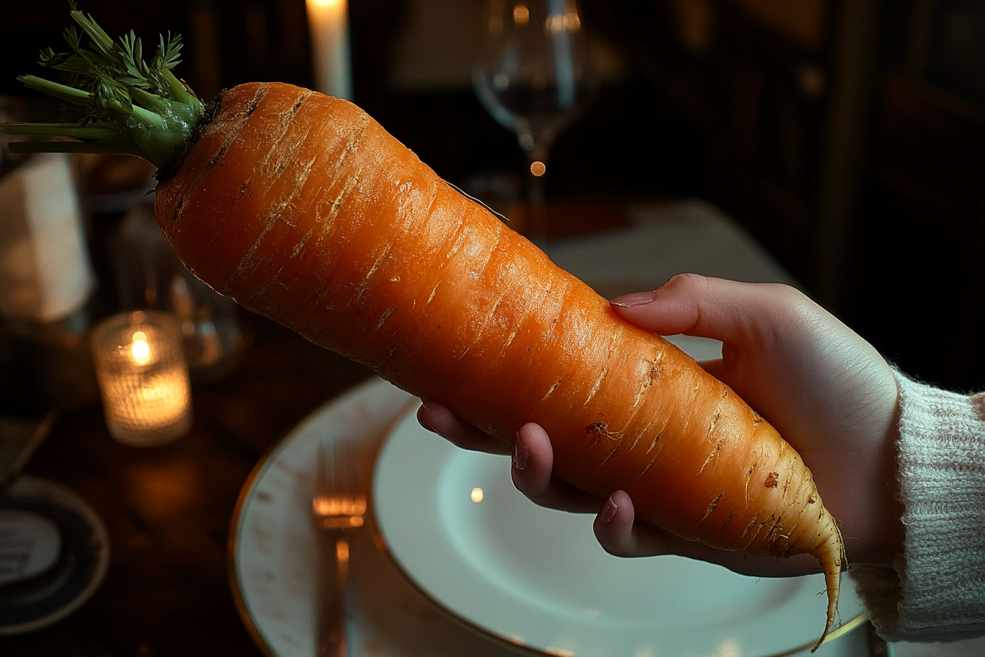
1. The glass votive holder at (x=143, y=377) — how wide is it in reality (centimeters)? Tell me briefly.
4.9 cm
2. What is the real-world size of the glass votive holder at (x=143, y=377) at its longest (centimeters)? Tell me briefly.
Roughly 7.3 cm at its longest.
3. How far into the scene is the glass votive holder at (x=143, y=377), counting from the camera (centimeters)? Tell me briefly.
Depth: 62.9 cm.
